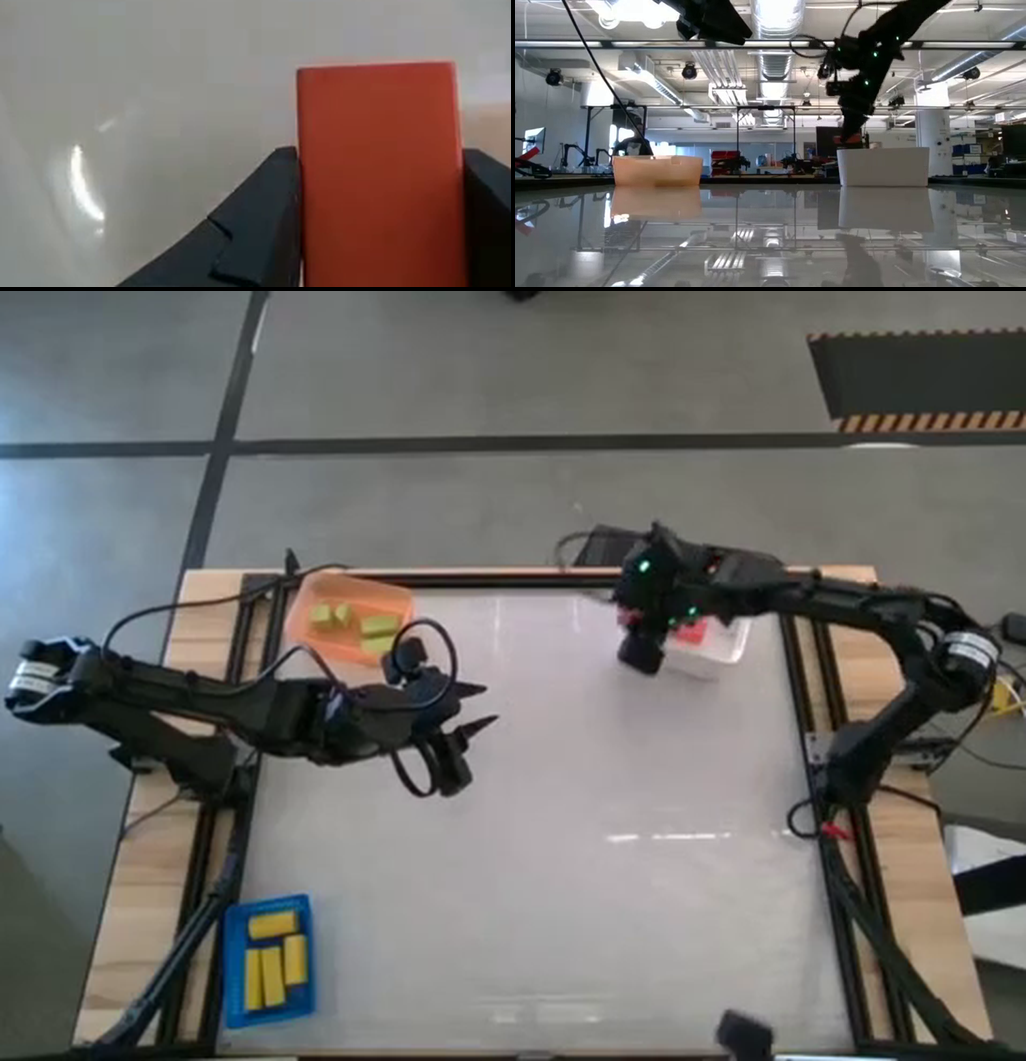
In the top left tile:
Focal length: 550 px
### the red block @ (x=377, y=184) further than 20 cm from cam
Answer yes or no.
No

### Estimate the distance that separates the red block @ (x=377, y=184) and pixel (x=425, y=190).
Roughly 0.8 cm in a straight line.

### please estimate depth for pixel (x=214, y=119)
Roughly 21.1 cm from the viewpoint.

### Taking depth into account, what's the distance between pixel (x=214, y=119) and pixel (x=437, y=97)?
It's about 13.0 cm.

